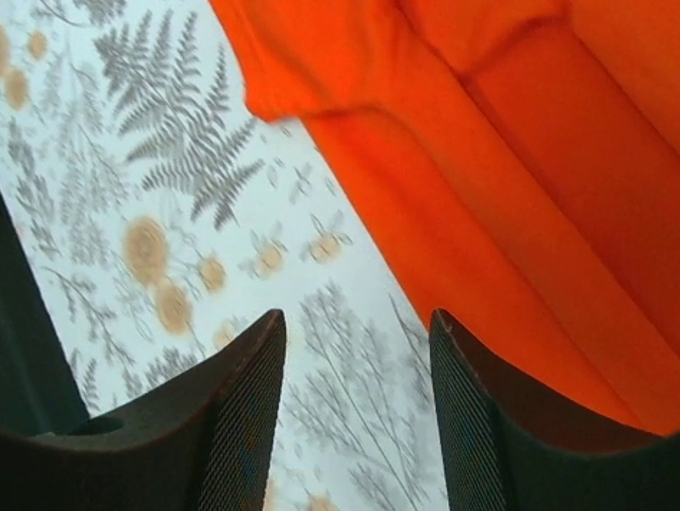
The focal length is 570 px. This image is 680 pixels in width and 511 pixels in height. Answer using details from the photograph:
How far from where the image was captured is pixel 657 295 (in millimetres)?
195

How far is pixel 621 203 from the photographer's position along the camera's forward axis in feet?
0.651

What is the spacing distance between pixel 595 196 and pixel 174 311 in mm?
238

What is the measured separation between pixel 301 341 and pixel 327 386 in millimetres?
26

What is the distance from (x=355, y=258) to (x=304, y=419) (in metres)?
0.089

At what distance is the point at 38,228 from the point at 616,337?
37.8 centimetres

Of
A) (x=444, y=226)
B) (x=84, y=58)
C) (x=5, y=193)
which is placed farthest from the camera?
(x=5, y=193)

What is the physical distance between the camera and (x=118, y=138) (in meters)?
0.352

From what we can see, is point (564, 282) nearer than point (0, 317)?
Yes

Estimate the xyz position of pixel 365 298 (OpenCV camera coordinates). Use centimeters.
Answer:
(1.2, 2.0, 26.4)

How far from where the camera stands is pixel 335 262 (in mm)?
272

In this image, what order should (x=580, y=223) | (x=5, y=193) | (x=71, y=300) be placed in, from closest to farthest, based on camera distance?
(x=580, y=223) < (x=71, y=300) < (x=5, y=193)

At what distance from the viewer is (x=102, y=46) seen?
0.354 metres

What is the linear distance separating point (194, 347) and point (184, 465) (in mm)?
269

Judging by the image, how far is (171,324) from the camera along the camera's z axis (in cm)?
33.7

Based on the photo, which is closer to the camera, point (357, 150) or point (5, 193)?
point (357, 150)

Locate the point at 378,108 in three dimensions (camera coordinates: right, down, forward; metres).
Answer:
(0.016, -0.061, 0.234)

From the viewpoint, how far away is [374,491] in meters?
0.269

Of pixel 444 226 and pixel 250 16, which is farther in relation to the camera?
pixel 250 16

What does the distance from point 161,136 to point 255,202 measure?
0.081 meters

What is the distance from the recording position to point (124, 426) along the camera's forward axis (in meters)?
0.075

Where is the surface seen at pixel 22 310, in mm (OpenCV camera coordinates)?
(-235, 40, 425)

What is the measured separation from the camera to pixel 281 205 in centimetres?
28.7
